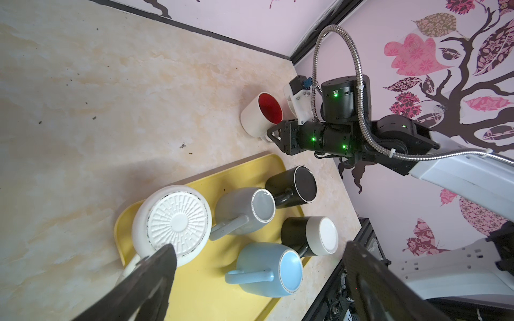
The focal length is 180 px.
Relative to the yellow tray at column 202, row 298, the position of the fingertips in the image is higher.
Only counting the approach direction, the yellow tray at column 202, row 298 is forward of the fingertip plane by 10 cm.
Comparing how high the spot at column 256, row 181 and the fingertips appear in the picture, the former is higher.
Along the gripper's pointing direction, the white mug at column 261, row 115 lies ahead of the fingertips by 35 cm.
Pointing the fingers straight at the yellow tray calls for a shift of 9 cm to the left and 24 cm down.
